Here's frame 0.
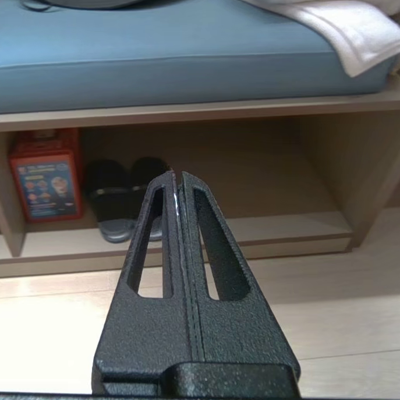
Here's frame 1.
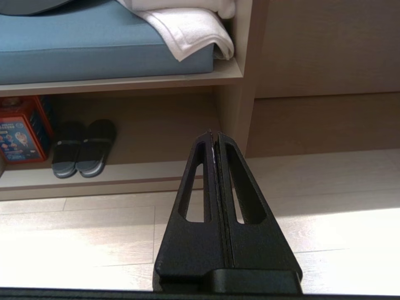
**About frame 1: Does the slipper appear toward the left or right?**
Left

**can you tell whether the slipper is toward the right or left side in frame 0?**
Left

